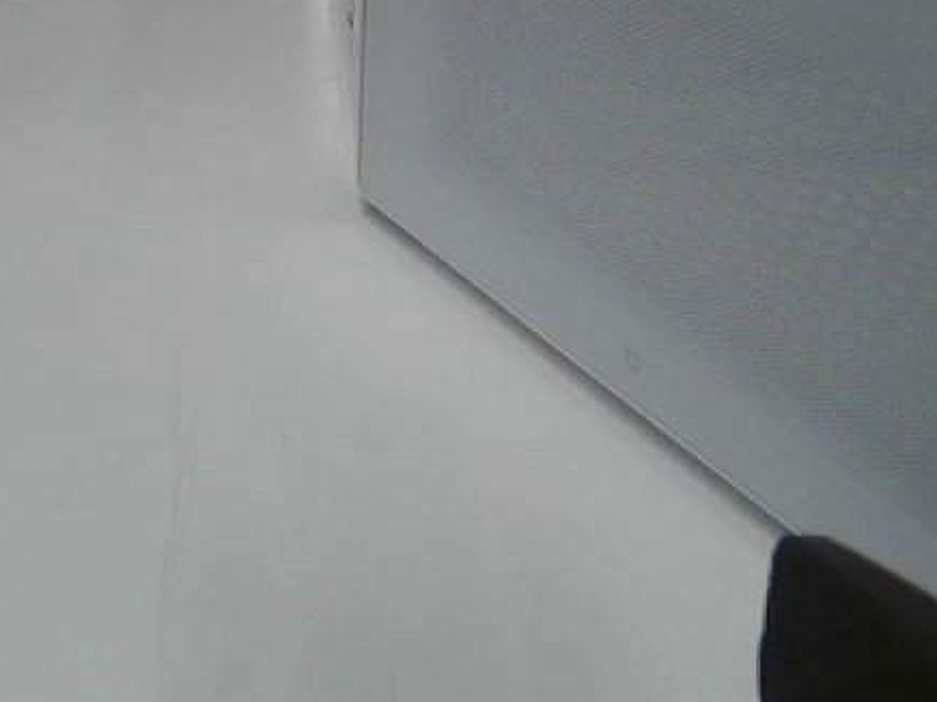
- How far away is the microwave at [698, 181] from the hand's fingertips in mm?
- That's about 287 mm.
